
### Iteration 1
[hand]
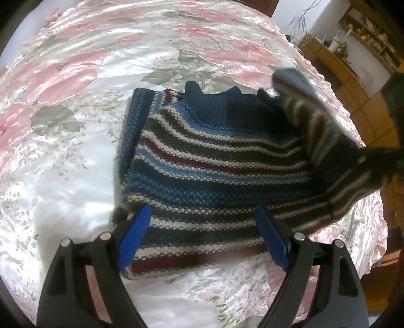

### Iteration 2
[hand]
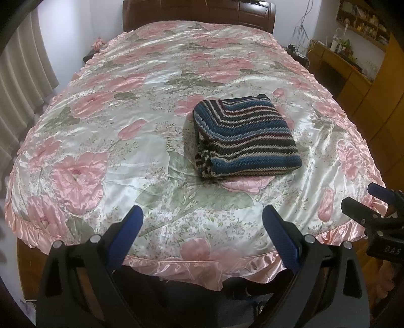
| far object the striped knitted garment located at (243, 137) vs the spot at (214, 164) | striped knitted garment located at (243, 137) |
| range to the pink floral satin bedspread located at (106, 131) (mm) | 398 |
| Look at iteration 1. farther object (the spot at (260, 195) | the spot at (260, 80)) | spot at (260, 80) |
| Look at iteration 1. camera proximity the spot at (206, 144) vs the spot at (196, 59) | spot at (206, 144) |
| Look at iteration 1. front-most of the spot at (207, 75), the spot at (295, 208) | spot at (295, 208) |
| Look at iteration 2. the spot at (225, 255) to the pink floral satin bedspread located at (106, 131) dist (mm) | 461 |
